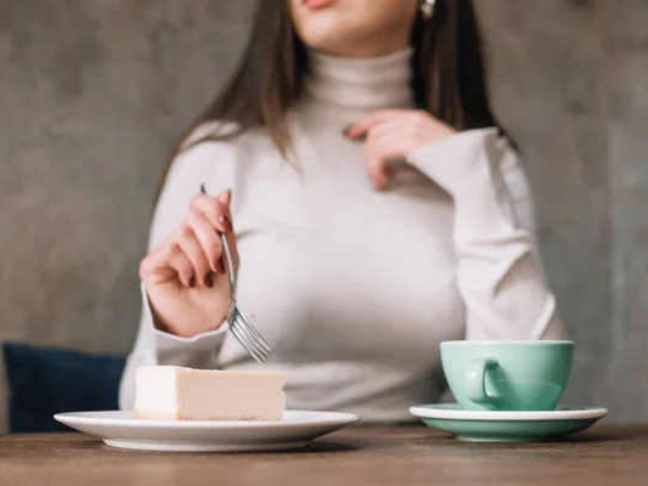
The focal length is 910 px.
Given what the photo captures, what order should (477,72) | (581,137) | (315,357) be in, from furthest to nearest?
(581,137) → (477,72) → (315,357)

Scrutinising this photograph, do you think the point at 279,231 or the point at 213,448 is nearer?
the point at 213,448

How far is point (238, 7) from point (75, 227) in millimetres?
532

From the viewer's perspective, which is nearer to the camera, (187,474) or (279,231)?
(187,474)

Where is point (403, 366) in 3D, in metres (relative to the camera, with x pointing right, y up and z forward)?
(0.12, -0.19, 1.37)

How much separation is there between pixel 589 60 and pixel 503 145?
1.94ft

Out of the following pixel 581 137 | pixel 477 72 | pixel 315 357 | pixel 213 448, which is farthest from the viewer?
pixel 581 137

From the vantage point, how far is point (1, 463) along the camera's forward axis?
0.58 metres

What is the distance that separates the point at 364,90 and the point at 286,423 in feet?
3.30

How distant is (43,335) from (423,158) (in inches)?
29.7

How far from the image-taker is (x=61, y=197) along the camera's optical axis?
5.42 feet

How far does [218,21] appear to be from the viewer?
5.79 ft

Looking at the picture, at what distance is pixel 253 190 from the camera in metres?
1.42

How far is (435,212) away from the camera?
1.46m

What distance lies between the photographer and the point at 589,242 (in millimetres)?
1950

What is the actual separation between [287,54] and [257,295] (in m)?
0.45

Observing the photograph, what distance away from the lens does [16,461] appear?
592 mm

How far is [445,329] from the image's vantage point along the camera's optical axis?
1368 mm

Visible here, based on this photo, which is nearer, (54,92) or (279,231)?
(279,231)

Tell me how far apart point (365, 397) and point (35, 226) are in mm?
698

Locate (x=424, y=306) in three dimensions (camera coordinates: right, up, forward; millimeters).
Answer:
(152, -96, 1366)

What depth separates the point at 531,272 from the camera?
1.34m

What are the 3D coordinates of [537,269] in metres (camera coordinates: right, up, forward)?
(0.32, -0.04, 1.37)
